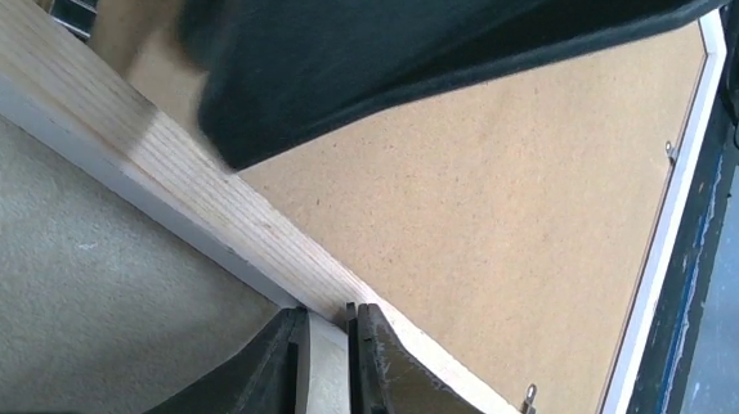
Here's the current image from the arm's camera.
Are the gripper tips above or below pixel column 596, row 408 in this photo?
above
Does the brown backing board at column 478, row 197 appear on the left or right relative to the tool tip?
right
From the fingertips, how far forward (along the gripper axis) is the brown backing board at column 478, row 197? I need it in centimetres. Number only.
6.6
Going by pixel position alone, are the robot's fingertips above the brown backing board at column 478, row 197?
no
